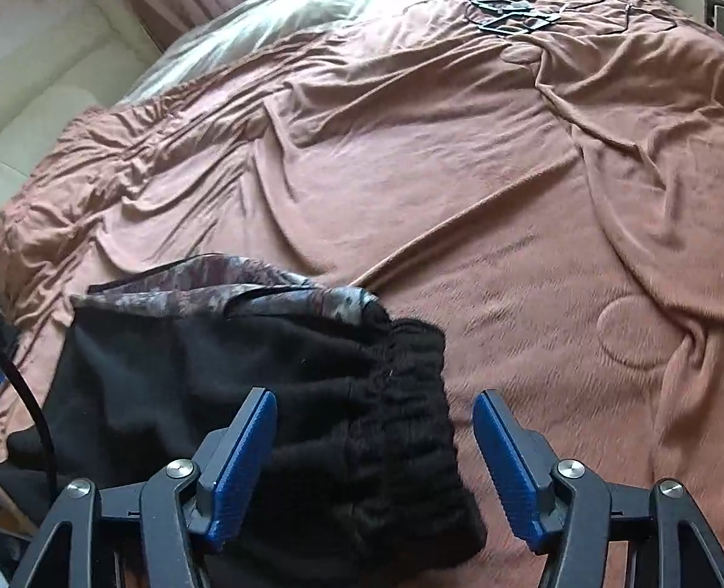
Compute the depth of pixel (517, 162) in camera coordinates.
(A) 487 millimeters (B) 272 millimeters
B
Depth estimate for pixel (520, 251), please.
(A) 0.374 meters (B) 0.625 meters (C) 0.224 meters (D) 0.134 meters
C
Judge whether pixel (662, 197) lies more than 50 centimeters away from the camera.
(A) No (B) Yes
A
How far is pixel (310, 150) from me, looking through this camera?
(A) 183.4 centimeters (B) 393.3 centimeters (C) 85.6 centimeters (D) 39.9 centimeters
D
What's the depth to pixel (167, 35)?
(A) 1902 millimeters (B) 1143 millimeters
B
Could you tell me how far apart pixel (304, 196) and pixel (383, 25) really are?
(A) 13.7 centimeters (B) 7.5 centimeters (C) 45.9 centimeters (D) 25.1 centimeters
C
